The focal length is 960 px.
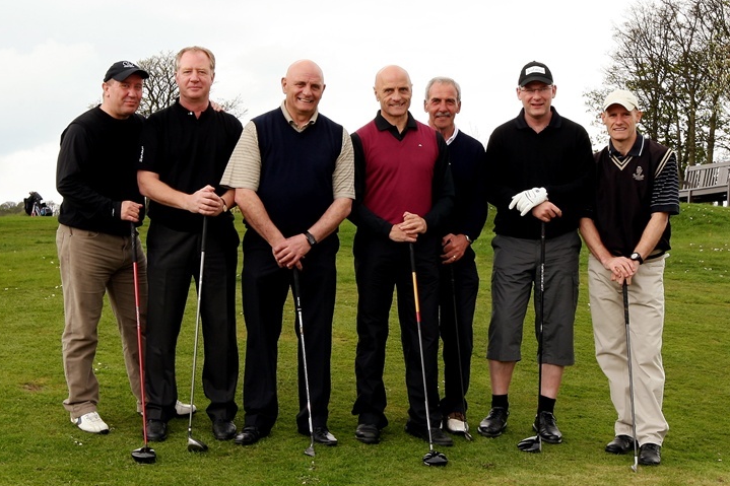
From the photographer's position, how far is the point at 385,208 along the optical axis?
20.8 ft

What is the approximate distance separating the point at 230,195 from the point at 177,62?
96 centimetres

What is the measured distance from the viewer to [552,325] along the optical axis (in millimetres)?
6584

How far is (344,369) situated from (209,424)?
2.32 metres

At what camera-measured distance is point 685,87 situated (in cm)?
3953

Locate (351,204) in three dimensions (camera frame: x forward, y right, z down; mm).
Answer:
(6275, -86, -252)

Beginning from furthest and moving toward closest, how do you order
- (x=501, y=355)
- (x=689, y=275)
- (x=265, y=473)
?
(x=689, y=275) → (x=501, y=355) → (x=265, y=473)

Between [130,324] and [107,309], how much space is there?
4626 mm

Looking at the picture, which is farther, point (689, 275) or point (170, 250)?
point (689, 275)

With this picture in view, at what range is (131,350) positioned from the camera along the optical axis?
6715mm

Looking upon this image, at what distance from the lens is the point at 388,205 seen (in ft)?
20.8

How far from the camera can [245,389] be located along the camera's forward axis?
20.6 feet

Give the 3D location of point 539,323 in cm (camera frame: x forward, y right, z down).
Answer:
(655, 119, 55)

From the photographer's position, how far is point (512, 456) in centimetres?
603

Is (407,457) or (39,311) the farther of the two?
(39,311)

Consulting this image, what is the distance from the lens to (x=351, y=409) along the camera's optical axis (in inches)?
279

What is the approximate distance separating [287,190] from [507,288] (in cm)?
170

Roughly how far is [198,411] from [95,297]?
1.16 meters

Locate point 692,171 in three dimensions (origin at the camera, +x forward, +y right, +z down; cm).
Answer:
(2991, 1020, -221)

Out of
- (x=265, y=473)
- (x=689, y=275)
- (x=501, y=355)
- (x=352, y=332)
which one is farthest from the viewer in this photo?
(x=689, y=275)

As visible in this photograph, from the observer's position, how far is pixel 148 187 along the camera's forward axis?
6.13 meters

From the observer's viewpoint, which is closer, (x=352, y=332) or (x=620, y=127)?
(x=620, y=127)

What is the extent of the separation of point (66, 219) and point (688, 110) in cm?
3656
